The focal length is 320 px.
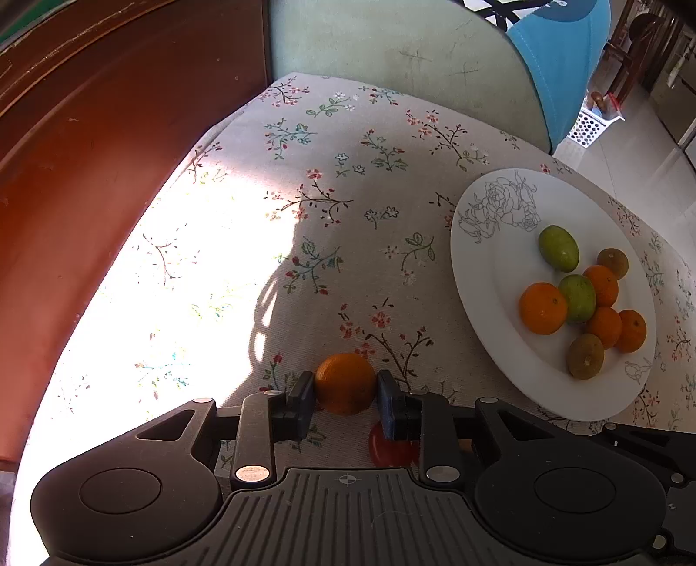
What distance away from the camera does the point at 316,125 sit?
0.25 meters

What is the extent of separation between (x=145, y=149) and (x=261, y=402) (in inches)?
8.16

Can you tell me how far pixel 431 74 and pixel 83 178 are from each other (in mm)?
303

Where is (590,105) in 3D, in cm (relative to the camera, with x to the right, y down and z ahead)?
(85.4, -69.4, 75.3)

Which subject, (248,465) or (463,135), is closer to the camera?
(248,465)

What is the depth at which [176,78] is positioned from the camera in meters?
0.17

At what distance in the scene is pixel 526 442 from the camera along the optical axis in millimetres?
66

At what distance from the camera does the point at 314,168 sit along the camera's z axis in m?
0.23

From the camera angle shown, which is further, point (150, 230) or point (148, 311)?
point (150, 230)

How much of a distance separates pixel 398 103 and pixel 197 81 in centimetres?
18.3

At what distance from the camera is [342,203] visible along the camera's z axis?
8.66 inches

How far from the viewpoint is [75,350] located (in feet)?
0.53

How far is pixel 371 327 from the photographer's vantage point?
186mm

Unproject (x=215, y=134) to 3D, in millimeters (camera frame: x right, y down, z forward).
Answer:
(-118, -147, 243)

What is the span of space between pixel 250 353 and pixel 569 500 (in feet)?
0.54

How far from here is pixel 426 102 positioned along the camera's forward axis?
26.7 cm
